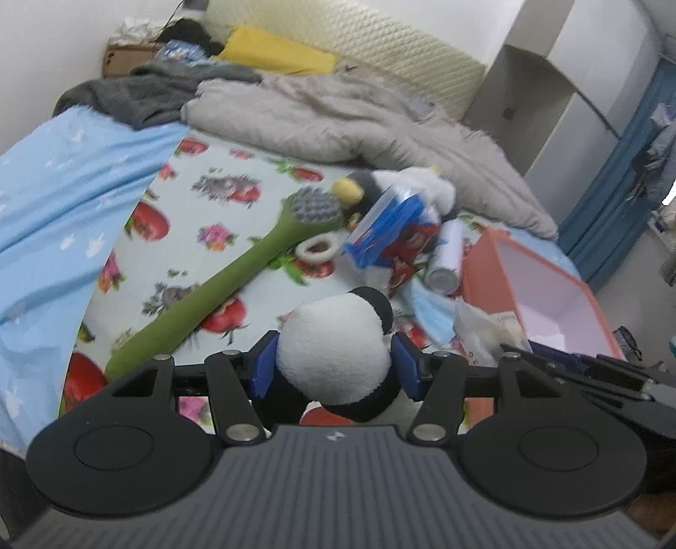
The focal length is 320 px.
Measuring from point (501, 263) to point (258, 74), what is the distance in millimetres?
969

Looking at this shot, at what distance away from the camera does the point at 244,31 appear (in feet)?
4.497

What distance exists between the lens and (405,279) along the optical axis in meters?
0.453

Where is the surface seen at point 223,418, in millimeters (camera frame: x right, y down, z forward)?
(-26, 35, 63)

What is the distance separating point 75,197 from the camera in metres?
0.354

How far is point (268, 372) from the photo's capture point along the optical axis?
112mm

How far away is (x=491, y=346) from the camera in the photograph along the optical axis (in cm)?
18.7

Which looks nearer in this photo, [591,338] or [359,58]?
[591,338]

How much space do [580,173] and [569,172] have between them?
0.478 feet

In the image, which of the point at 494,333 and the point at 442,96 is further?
the point at 442,96

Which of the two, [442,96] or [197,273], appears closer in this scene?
[197,273]

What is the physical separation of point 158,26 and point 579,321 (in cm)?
218.6

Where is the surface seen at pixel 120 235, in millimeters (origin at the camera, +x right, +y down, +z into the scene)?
(-262, -37, 317)

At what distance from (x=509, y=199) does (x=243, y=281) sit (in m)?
0.908

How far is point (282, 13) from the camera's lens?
1.392m

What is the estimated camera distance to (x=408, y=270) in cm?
45.0

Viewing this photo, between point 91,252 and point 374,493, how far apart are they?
0.429 m

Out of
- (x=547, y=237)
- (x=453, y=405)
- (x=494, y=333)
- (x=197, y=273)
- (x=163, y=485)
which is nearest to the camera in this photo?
(x=163, y=485)

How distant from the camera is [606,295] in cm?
183.0

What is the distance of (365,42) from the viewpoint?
156.7cm

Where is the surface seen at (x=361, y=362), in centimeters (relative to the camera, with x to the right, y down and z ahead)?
(0.9, 3.7, 12.0)

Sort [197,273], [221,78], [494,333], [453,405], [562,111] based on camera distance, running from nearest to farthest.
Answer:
1. [453,405]
2. [494,333]
3. [197,273]
4. [221,78]
5. [562,111]

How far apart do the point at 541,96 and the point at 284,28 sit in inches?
69.85
